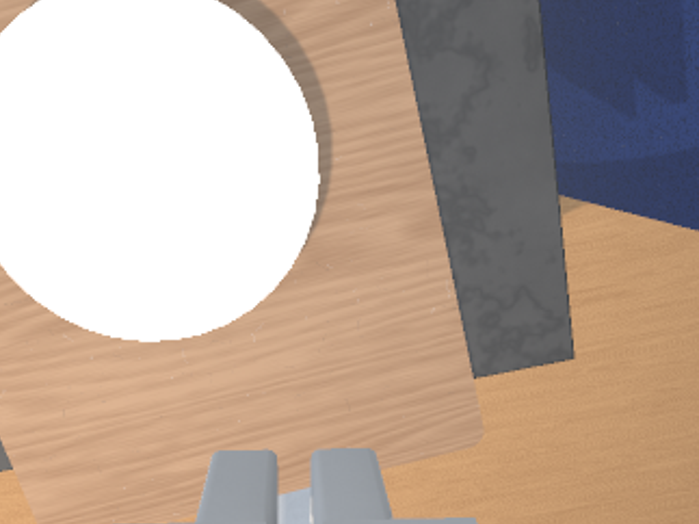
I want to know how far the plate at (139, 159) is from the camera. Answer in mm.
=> approx. 391 millimetres
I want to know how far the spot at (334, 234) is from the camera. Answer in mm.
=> approx. 414 millimetres
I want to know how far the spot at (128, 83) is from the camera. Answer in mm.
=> approx. 382 millimetres
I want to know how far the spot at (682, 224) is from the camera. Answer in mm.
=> approx. 777 millimetres
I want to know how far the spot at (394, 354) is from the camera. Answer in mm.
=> approx. 433 millimetres
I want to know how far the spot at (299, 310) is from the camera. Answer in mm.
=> approx. 422 millimetres
